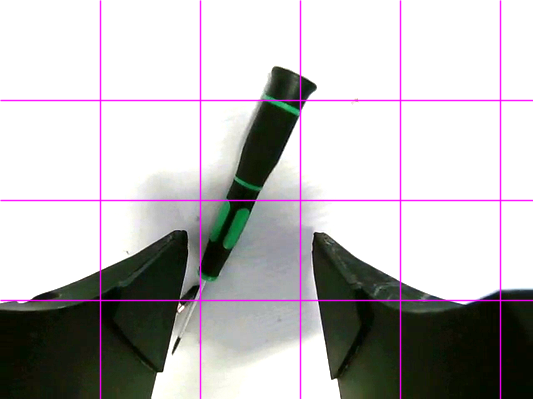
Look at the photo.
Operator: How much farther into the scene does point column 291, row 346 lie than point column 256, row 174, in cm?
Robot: The offset in depth of point column 291, row 346 relative to point column 256, row 174 is 3.7 centimeters.
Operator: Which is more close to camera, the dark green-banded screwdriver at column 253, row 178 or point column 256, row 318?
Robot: Looking at the dark green-banded screwdriver at column 253, row 178 and point column 256, row 318, the camera sits closer to the dark green-banded screwdriver at column 253, row 178.
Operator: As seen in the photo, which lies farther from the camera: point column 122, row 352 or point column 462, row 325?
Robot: Ranking point column 122, row 352 and point column 462, row 325 by depth, the farther comes out as point column 122, row 352.
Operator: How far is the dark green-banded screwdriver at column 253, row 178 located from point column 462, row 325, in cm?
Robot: The direct distance between the dark green-banded screwdriver at column 253, row 178 and point column 462, row 325 works out to 10.2 centimeters.
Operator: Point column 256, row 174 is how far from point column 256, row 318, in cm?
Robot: From point column 256, row 318 to point column 256, row 174 it is 7.8 centimeters.
